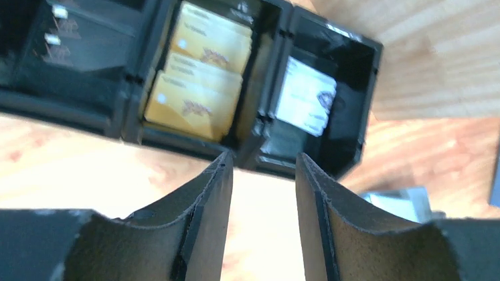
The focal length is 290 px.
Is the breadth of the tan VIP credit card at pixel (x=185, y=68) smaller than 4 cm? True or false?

true

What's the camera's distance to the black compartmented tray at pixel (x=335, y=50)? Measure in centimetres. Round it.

Maybe 36 cm.

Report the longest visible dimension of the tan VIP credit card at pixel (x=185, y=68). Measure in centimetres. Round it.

Somewhere around 9 cm.

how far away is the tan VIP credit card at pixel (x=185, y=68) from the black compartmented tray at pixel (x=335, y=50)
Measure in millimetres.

approx 183 mm

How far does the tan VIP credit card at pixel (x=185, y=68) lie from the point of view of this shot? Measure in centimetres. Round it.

The tan VIP credit card at pixel (x=185, y=68) sits about 32 cm away.

